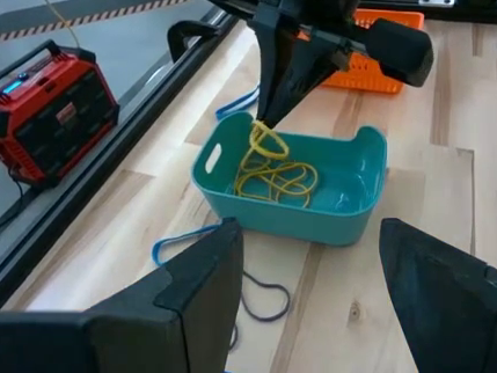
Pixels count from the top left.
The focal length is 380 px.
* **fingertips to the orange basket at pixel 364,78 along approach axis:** 36.0 centimeters
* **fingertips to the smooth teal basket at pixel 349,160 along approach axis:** 24.2 centimeters
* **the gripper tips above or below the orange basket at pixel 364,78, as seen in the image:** below
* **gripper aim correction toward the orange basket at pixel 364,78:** 9.0 centimeters to the right; 0.4 centimeters up
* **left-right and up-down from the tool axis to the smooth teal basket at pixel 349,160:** 5.6 centimeters to the right; 6.0 centimeters down
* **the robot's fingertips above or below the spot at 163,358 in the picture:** above
